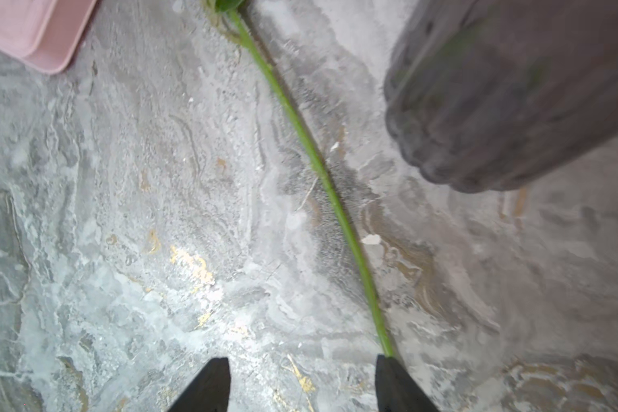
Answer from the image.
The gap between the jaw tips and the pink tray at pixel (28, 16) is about twenty-nine centimetres.
